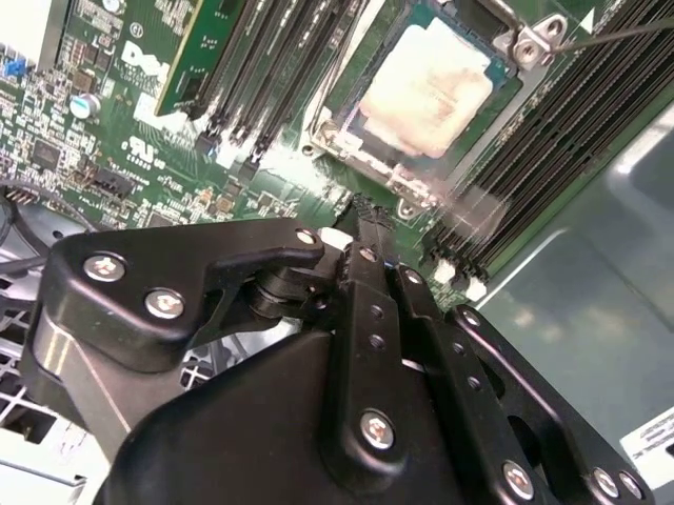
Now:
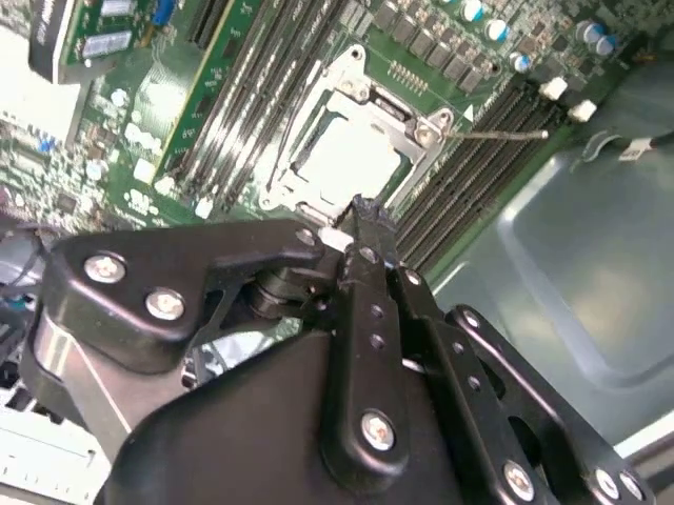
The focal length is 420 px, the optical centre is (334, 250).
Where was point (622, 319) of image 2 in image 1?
out of view
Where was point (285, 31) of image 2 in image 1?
out of view
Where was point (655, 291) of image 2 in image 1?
out of view
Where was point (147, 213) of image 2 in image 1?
[152, 167]
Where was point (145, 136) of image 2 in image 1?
[149, 59]
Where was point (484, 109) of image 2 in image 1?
[610, 15]
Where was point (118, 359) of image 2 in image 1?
on the gripper
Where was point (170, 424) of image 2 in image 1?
on the gripper
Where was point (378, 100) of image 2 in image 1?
[467, 1]
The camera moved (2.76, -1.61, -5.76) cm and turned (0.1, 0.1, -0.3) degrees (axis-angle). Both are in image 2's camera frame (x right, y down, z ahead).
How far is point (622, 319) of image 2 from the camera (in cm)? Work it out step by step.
Match in image 1: out of view, so can't triangulate
Depth by eye ≈ 15.4 cm
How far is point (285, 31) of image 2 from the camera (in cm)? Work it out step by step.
Match in image 1: out of view, so can't triangulate
Depth by eye ≈ 19.7 cm
